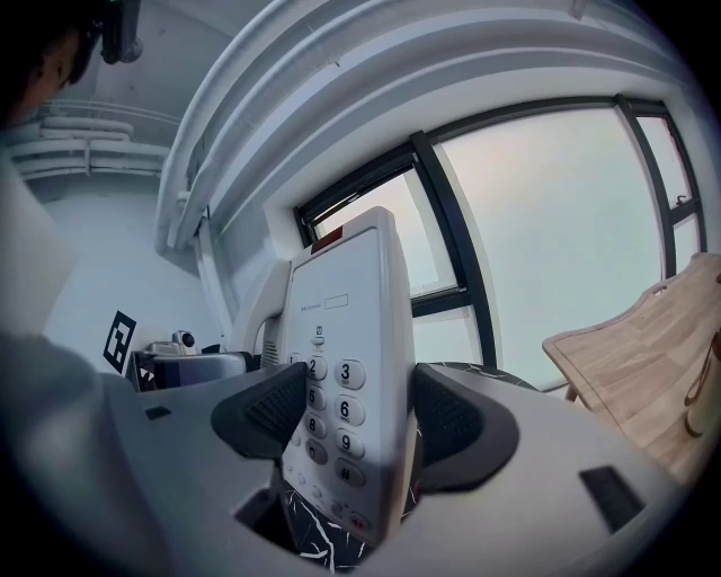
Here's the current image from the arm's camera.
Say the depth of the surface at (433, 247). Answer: About 887 mm
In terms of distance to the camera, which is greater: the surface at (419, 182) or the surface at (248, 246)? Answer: The surface at (248, 246)
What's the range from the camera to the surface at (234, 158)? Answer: About 632 mm
